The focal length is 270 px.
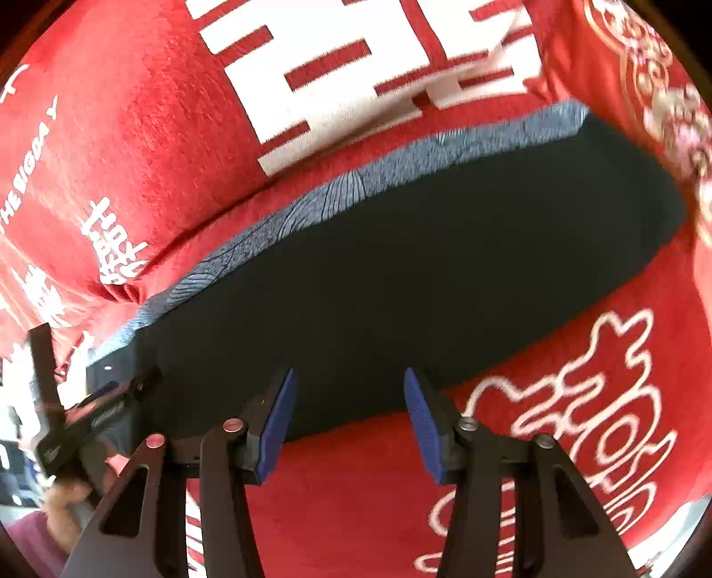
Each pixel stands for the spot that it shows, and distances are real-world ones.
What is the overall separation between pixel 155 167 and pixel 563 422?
1.284 ft

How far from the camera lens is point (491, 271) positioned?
0.141 m

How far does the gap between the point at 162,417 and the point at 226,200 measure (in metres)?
0.237

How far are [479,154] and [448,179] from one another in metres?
0.033

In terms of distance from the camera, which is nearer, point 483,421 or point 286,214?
point 483,421

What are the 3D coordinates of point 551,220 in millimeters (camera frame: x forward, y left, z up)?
(131, -125, 51)

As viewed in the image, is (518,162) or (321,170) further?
(321,170)

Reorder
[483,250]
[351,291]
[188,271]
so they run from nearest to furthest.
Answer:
1. [483,250]
2. [351,291]
3. [188,271]

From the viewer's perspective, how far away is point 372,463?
0.456ft

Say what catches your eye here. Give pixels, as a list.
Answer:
- red blanket (134,133)

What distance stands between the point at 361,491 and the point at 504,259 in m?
0.160

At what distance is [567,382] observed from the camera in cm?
11.0

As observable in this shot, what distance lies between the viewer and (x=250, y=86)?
17.2 centimetres

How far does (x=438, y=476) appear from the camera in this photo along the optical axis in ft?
0.211

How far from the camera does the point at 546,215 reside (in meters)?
0.133

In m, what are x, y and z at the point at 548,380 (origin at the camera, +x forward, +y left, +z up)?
(0.115, -0.108, -0.043)

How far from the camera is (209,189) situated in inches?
9.14

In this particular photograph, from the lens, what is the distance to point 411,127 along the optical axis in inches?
8.53
